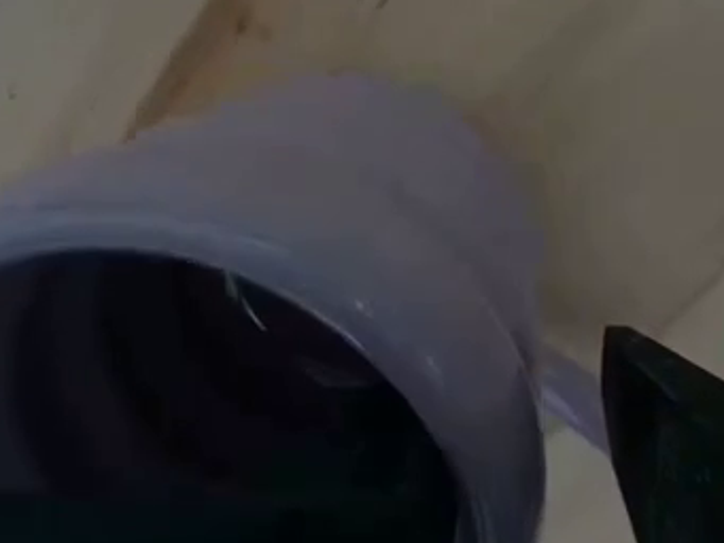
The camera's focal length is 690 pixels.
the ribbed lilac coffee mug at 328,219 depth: 3.2 in
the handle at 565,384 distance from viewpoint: 7.1 in
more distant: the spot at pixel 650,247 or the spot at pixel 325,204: the spot at pixel 650,247
